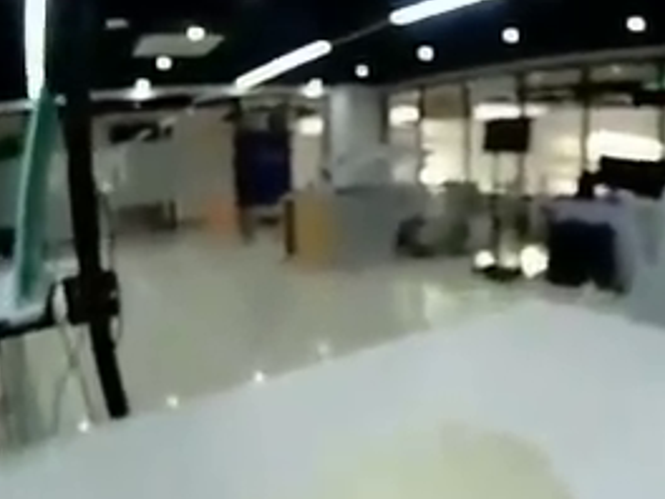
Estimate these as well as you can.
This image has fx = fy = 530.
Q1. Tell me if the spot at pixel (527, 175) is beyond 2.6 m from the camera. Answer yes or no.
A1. Yes.

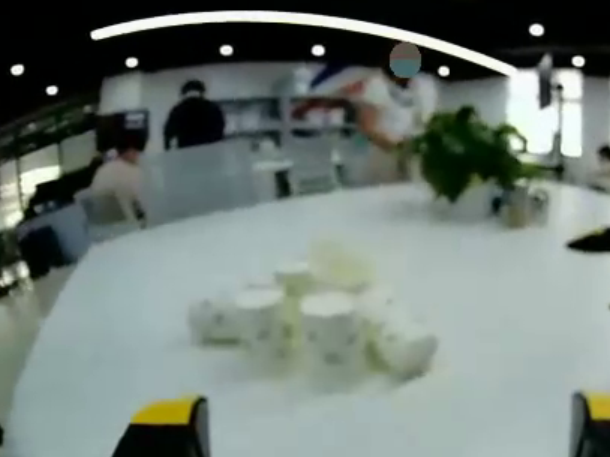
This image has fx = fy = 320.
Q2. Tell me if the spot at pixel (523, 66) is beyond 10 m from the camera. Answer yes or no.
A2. No.

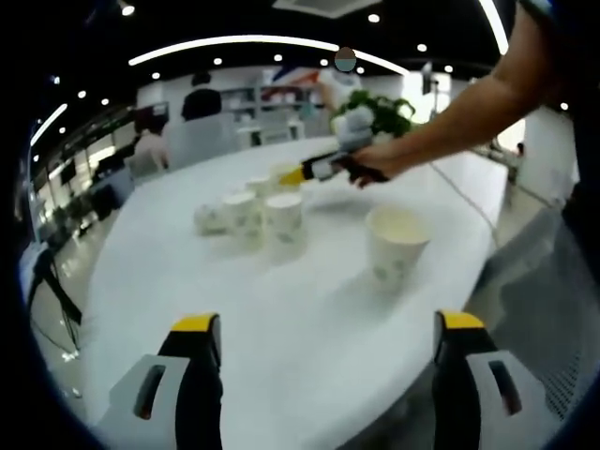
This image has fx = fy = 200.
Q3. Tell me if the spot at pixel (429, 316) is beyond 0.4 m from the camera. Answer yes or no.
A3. No.

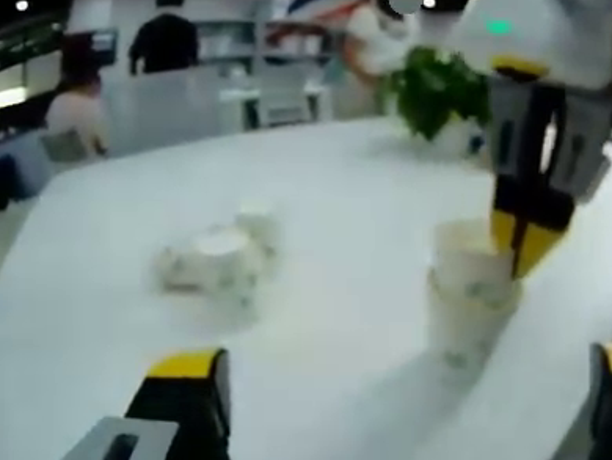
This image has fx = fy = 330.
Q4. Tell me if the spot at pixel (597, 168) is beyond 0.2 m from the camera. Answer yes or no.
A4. No.

